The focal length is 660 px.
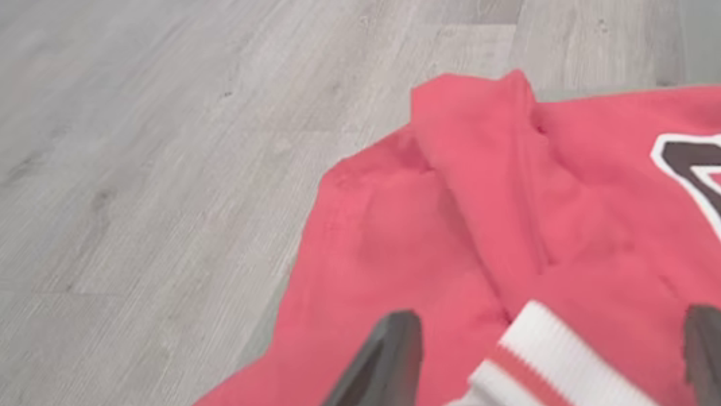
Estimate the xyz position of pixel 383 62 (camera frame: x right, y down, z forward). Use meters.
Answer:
(0.040, -0.222, 1.105)

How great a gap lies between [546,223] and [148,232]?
0.834 meters

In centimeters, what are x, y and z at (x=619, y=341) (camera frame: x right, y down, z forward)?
(4.2, 2.3, 10.2)

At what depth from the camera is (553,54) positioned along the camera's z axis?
102.8 cm

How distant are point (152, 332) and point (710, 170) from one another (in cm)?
73.0

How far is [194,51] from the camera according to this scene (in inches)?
49.44

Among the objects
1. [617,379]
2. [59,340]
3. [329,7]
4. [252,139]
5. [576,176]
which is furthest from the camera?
[329,7]

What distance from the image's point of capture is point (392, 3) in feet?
4.138

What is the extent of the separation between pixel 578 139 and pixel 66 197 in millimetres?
953

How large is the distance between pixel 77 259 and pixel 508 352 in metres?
0.874

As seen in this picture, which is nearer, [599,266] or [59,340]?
[599,266]

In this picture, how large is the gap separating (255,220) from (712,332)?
2.676ft

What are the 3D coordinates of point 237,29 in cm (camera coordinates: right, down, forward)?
(-20.3, -30.1, 129.1)

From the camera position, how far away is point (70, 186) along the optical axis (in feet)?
3.347

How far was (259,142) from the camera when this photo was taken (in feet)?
3.310

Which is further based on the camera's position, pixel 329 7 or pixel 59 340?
pixel 329 7

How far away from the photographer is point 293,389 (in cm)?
19.2

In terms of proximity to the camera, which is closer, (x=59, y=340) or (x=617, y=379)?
(x=617, y=379)

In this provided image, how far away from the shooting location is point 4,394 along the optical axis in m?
0.764

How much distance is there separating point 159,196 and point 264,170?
0.136 m

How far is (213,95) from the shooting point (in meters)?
1.131

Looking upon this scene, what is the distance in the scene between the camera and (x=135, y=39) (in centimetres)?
133.6

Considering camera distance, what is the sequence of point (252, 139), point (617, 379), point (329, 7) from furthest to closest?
point (329, 7), point (252, 139), point (617, 379)
